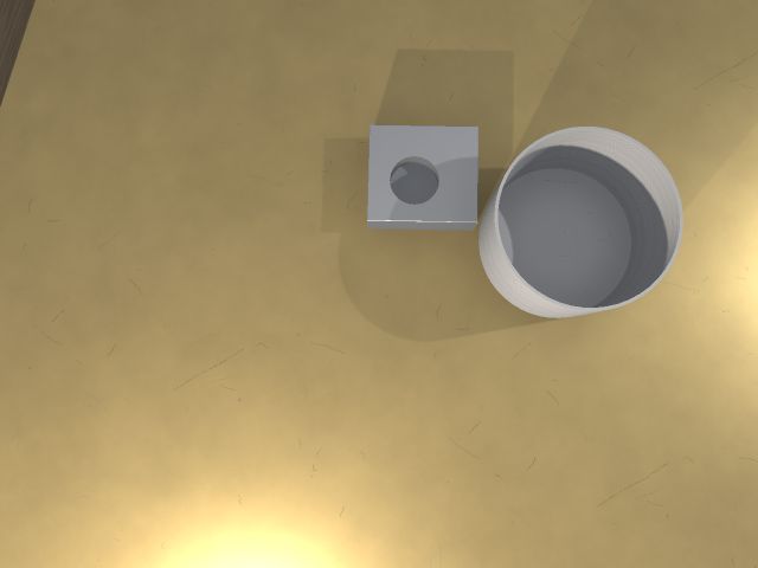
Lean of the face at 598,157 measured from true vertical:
1 degree
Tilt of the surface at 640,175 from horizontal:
90 degrees
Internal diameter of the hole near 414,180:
42 mm
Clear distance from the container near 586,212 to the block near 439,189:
5 mm
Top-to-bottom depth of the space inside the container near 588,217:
107 mm
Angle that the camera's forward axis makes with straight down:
6 degrees
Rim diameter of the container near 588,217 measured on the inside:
134 mm
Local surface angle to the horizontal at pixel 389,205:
0 degrees
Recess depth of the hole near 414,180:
20 mm
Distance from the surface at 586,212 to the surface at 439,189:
138 mm
